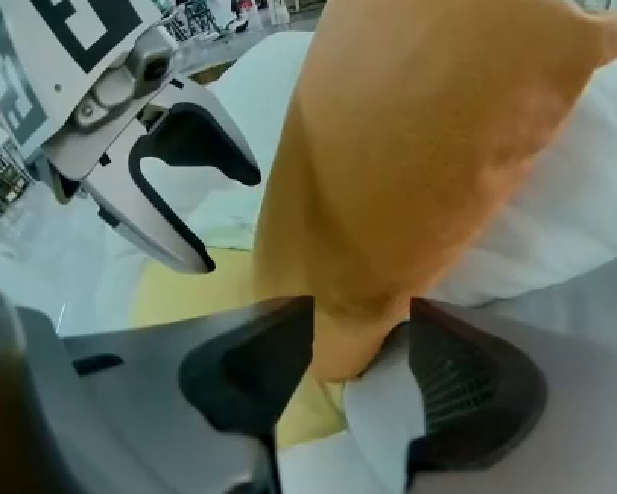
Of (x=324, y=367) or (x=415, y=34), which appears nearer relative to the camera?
(x=415, y=34)

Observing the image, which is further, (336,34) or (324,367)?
(324,367)

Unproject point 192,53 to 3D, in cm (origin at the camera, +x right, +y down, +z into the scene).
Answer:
(-130.7, -181.2, 177.3)

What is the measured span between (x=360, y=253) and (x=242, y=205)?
0.291m

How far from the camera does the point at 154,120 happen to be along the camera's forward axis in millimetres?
140

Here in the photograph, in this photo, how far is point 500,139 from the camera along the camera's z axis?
0.199 ft

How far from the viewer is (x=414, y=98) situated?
0.076 metres

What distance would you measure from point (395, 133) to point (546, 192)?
0.376 ft

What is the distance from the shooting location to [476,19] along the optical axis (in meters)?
0.042

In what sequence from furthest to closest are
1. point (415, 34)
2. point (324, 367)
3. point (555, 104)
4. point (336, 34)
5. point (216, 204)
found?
point (216, 204), point (324, 367), point (336, 34), point (415, 34), point (555, 104)

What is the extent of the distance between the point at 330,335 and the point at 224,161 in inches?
6.77

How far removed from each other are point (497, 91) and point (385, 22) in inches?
2.53

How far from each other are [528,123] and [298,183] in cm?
14.0

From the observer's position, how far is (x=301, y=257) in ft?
0.605

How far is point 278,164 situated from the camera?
18.0cm

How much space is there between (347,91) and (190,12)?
14.508 ft

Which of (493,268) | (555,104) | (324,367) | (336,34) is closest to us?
(555,104)

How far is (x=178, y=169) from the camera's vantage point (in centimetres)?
44.6

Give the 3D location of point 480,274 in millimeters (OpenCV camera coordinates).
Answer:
(127, 28, 147)

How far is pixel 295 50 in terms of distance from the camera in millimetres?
297

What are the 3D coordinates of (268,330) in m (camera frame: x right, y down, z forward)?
(-0.013, 0.026, 0.076)

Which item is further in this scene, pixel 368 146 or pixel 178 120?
pixel 178 120

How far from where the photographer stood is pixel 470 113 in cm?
6.2
